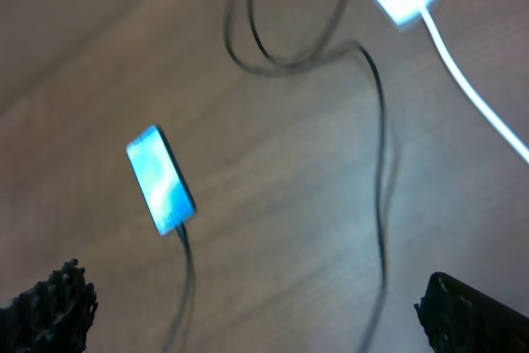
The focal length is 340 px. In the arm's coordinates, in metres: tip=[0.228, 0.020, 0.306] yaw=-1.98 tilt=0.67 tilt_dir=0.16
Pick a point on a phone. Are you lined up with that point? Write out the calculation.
Phone: at (164, 186)
Spot straight below the gripper: (372, 226)
Error right in the picture ≈ -0.302 m
Error up in the picture ≈ 0.052 m
Picture right, in the arm's axes = (cos(yaw), sin(yaw)) = (cos(-1.98), sin(-1.98)) = (-0.398, -0.917)
Picture up, in the arm's axes = (-sin(yaw), cos(yaw)) = (0.917, -0.398)
Move = error right * picture right + error up * picture up = -0.302 * (-0.398, -0.917) + 0.052 * (0.917, -0.398) = (0.168, 0.256) m
Goal = tip + move = (0.228, 0.020) + (0.168, 0.256) = (0.396, 0.276) m
Distance to move = sqrt(0.168^2 + 0.256^2) = 0.306 m
Lined up (within 0.02 m)? 0.306 >= 0.02, so no
